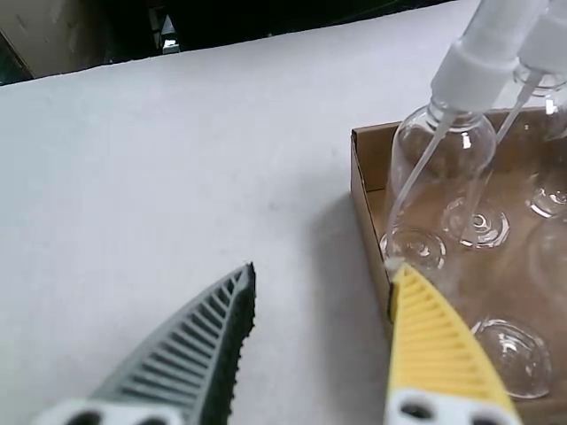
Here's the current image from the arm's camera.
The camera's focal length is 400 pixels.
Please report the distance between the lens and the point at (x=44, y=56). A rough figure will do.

40 inches or so.

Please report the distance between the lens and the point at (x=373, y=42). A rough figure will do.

15 inches or so.

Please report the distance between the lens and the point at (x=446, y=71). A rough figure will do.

6 inches or so.

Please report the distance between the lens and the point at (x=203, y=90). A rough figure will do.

14 inches or so.

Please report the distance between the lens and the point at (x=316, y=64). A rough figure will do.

15 inches or so.

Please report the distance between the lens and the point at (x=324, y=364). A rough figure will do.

8 inches or so.

